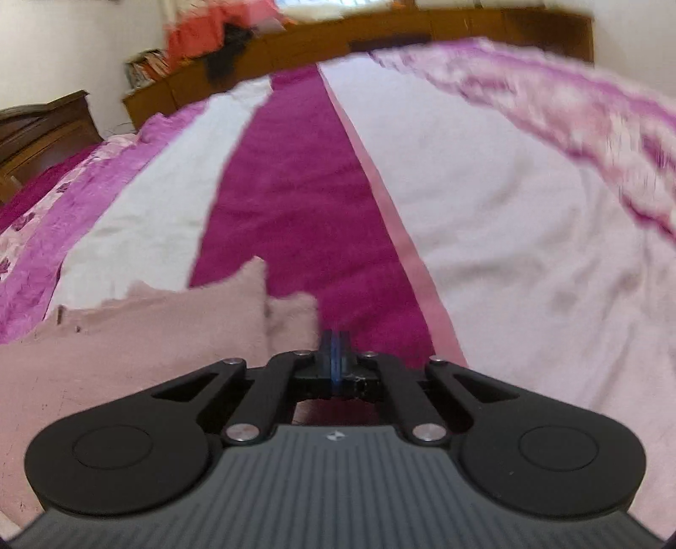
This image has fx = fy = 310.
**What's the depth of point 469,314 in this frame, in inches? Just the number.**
6.1

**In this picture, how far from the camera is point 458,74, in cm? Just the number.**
53.8

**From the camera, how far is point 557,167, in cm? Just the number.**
22.9

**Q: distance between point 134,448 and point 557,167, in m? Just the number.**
0.330

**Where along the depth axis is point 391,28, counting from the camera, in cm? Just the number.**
171.7

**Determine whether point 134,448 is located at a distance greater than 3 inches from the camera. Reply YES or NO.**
NO

